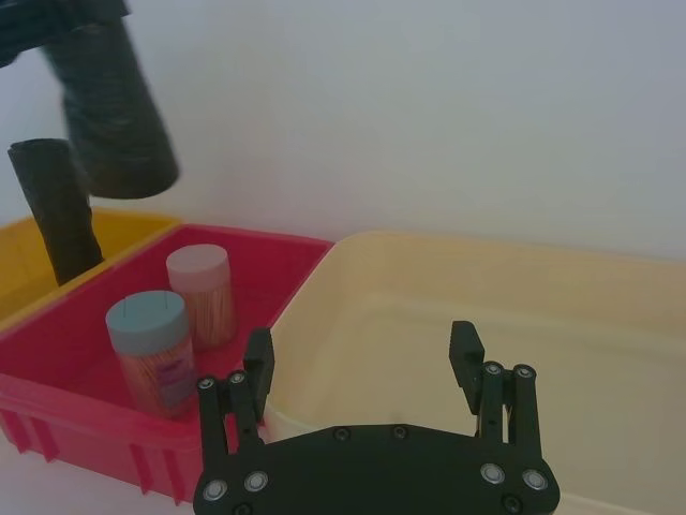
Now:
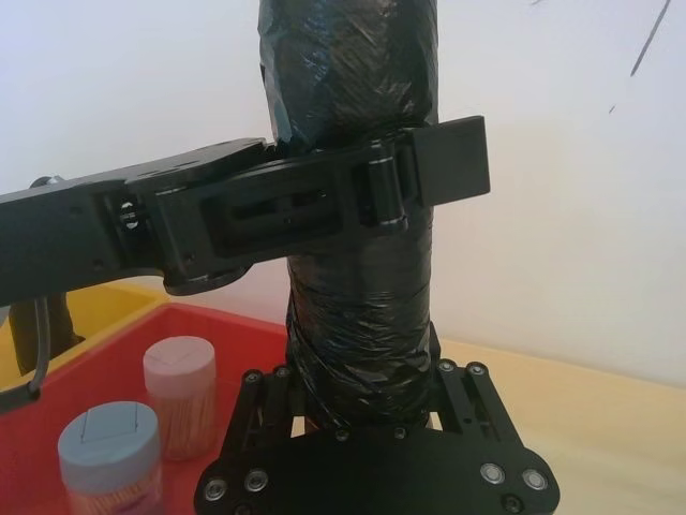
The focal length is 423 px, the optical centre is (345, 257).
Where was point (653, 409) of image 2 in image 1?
[620, 277]
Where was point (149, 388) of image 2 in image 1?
[173, 286]
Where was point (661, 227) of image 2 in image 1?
[624, 105]
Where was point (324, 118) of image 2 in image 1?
moved
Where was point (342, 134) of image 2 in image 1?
moved
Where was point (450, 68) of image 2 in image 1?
out of view
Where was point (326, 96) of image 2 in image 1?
moved
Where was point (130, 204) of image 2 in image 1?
moved
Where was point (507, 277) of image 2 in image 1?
[487, 169]
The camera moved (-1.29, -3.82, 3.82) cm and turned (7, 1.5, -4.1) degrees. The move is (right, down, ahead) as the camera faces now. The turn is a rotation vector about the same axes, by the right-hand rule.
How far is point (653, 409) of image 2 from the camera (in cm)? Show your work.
Match in image 1: (620, 277)
Lens distortion: small
Without the rotation = (620, 277) rotated by (-7, -1.5, 4.1) degrees = (605, 348)
Shift in y = 348 − 409 = -61 px
Pixels from centre = 348 − 257 = 91 px
Depth = (focal length × move down − pixels from centre × move ahead) ÷ shift = (423 × (-3.82) − 91 × 3.82) ÷ (-61) = (-1615.86 − 347.62) ÷ (-61) = -1963.48 ÷ (-61) = 32.2 cm
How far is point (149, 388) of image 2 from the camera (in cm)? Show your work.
Match in image 1: (173, 286)
Lens distortion: small
Without the rotation = (173, 286) rotated by (-7, -1.5, 4.1) degrees = (154, 326)
Shift in y = 326 − 388 = -62 px
Pixels from centre = 326 − 257 = 69 px
Depth = (focal length × move down − pixels from centre × move ahead) ÷ shift = (423 × (-3.82) − 69 × 3.82) ÷ (-62) = (-1615.86 − 263.58) ÷ (-62) = -1879.44 ÷ (-62) = 30.3 cm
